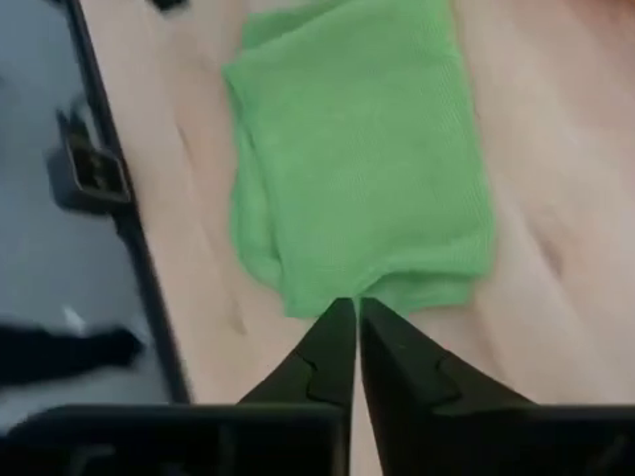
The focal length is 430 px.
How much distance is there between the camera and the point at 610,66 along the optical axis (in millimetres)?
230

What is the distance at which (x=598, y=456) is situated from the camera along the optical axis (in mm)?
37

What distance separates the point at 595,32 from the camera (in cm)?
23.5

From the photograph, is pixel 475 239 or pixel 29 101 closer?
pixel 475 239

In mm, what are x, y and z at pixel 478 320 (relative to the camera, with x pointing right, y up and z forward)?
(89, -46, 234)

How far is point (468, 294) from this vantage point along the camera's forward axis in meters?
0.238

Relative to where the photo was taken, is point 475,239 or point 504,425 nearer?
point 504,425

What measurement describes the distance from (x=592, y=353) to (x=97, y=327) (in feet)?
1.102

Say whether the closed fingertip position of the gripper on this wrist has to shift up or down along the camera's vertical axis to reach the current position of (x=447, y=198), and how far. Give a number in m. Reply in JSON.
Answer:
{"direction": "up", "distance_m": 0.042}

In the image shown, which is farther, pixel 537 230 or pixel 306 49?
pixel 306 49

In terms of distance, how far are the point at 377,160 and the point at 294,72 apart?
0.095 m

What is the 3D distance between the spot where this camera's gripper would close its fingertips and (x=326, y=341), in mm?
32

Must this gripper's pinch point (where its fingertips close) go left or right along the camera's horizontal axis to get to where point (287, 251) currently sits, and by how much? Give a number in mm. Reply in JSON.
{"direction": "left", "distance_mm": 31}

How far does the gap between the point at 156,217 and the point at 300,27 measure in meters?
0.178

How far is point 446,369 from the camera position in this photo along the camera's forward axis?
0.224ft

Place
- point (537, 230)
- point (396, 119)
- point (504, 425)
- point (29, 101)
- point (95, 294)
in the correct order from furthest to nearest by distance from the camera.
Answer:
point (29, 101), point (95, 294), point (396, 119), point (537, 230), point (504, 425)

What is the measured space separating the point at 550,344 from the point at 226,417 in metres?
0.228

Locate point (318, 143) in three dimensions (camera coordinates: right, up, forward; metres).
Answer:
(0.001, 0.063, 0.288)

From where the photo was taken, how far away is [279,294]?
28.4 centimetres

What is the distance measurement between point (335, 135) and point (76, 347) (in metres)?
0.262

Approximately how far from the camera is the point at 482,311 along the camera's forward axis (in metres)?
0.235

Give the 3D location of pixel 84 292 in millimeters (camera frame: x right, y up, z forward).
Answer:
(-189, -45, 348)

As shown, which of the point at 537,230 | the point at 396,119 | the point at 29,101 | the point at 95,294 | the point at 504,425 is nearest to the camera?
the point at 504,425

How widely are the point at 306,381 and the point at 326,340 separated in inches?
0.62

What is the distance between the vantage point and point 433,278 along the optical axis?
9.74 inches

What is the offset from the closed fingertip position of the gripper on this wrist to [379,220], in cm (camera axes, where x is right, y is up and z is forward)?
(2.7, 3.0, 15.6)

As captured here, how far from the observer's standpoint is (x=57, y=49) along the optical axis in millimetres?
404
